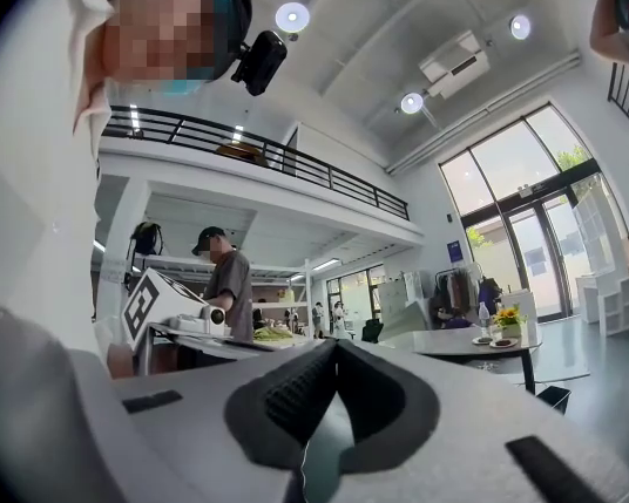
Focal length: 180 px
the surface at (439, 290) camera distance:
3.24 m
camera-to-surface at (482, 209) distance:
2.99 m
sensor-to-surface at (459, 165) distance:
3.52 m
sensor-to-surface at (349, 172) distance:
3.89 m
